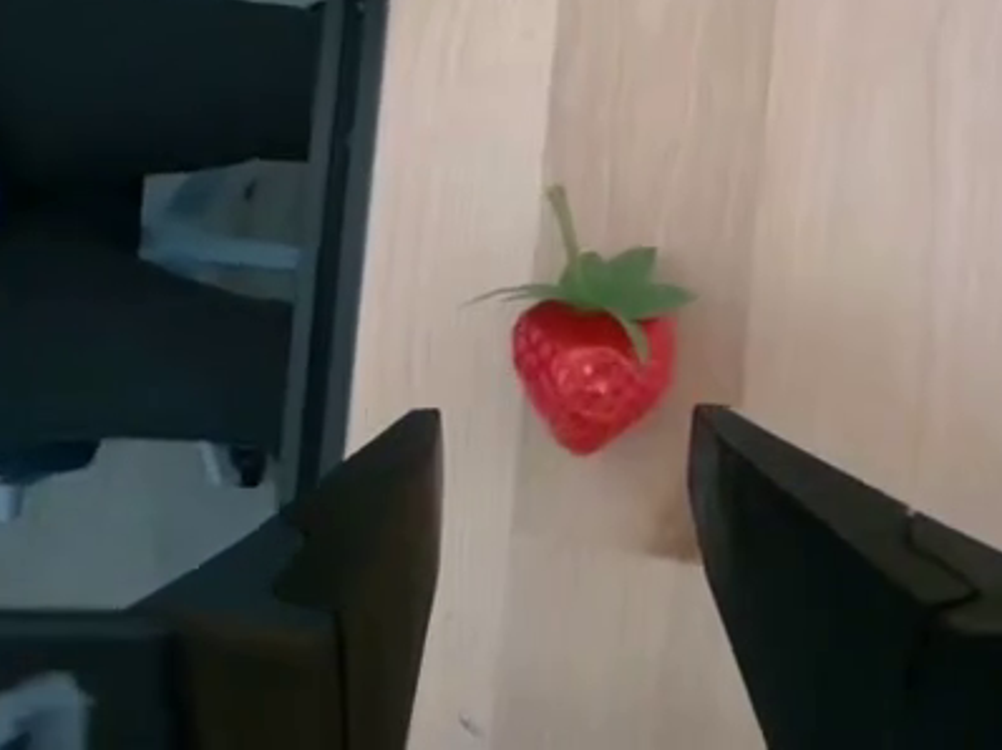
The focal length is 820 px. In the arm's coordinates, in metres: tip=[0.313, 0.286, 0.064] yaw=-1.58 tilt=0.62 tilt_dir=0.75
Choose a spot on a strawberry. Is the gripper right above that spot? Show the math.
Strawberry: pixel (590, 368)
Spot straight below the gripper: (648, 418)
Error right in the picture ≈ -0.008 m
Error up in the picture ≈ 0.009 m
Picture right, in the arm's axes = (cos(yaw), sin(yaw)) = (cos(-1.58), sin(-1.58)) = (-0.009, -1.000)
Picture up, in the arm's axes = (-sin(yaw), cos(yaw)) = (1.000, -0.009)
Move = error right · picture right + error up · picture up = -0.008 · (-0.009, -1.000) + 0.009 · (1.000, -0.009) = (0.009, 0.008) m
Goal = tip + move = (0.313, 0.286) + (0.009, 0.008) = (0.322, 0.294) m
Distance to move = √(0.009² + 0.008²) = 0.012 m
Lined up (within 0.02 m)? 0.012 < 0.02, so yes
